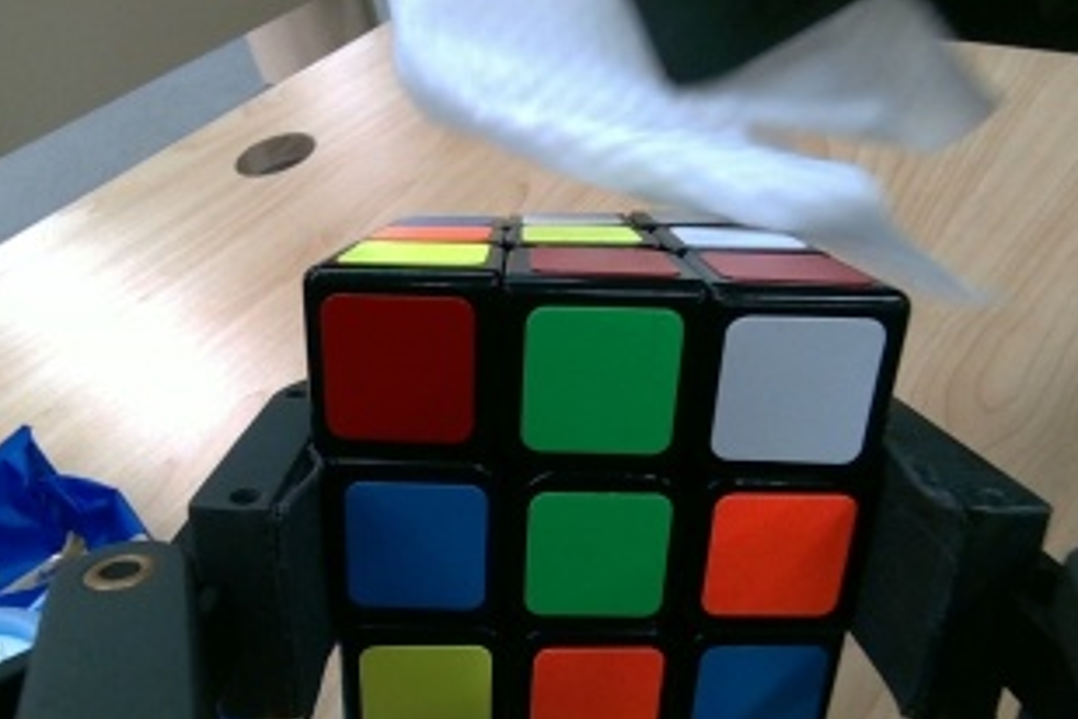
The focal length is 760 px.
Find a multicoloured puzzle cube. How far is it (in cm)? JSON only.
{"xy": [605, 378], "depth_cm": 7.8}
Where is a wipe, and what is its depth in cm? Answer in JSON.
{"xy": [532, 71], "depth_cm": 11.7}
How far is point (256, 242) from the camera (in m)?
0.384
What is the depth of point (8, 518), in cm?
23.8
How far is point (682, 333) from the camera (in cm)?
7.7
